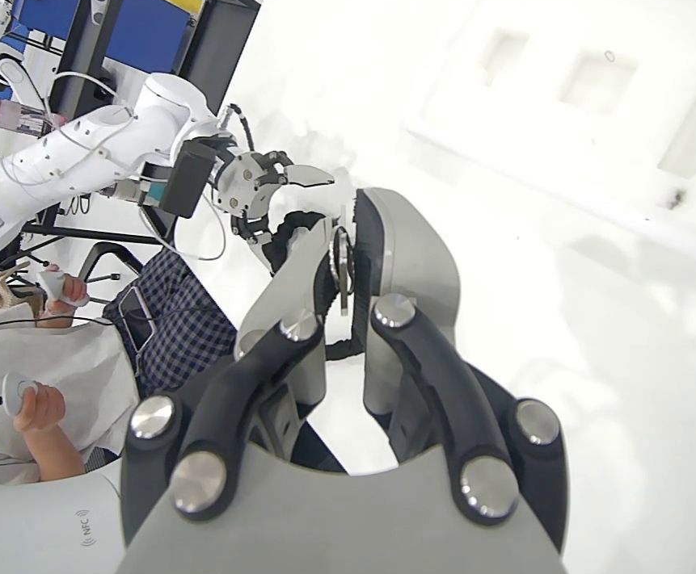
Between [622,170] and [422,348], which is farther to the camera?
[622,170]

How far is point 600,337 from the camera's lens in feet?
1.06

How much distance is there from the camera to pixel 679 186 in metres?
0.26

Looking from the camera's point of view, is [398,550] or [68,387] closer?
[398,550]

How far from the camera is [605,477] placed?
32.6 cm

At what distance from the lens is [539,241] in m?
0.35

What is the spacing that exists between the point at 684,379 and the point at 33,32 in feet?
14.16

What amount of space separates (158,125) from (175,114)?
0.03 meters

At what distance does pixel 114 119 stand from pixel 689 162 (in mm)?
568

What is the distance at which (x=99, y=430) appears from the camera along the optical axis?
0.84 m

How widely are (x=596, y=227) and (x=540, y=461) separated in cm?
31.9

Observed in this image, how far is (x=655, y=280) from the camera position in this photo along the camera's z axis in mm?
297

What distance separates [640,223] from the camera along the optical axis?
0.874 ft

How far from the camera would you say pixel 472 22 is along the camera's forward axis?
0.35 metres

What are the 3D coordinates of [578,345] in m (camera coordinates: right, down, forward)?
(0.197, 0.051, 0.335)

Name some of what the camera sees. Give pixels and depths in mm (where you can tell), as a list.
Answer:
- white foam tray (629, 89): 272 mm
- small metal key (343, 275)

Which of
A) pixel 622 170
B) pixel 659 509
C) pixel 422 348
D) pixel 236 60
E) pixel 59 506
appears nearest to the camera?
pixel 422 348

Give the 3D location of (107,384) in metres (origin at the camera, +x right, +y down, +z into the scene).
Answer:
(-0.514, 0.206, 0.867)
